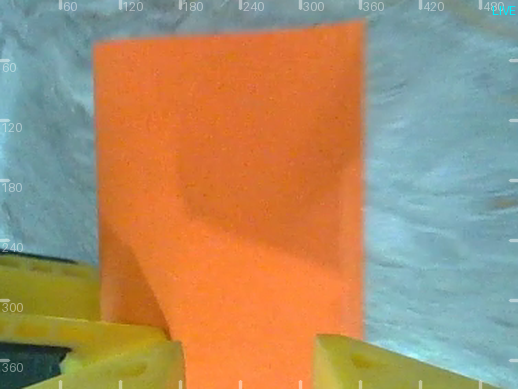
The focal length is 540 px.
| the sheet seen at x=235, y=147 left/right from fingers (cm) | left: 0.3 |
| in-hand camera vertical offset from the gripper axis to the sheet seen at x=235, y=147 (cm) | up: 1.0 |
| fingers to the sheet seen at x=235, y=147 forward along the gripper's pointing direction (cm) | 7.1 |
